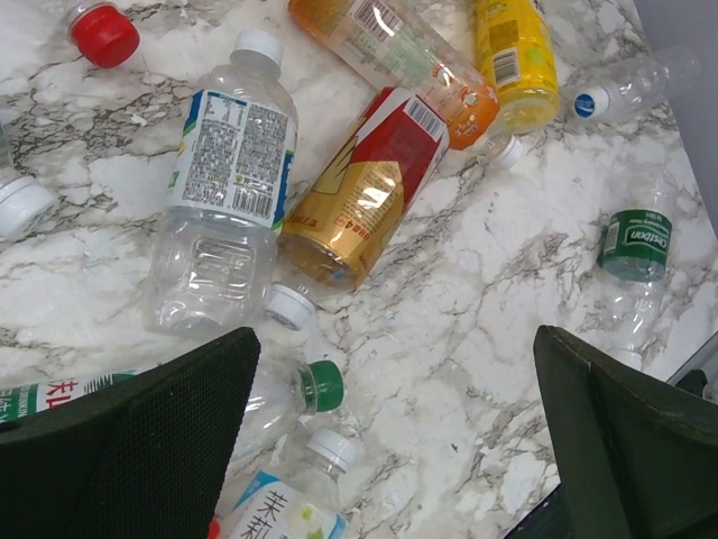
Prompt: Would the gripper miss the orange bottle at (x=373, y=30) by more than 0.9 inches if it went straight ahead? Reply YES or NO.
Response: YES

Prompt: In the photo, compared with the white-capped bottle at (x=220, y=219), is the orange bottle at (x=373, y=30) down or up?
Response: up

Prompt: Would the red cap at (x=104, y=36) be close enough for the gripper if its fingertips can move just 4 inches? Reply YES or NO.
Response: NO

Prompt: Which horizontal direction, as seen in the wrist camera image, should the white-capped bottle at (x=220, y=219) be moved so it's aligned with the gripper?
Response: right

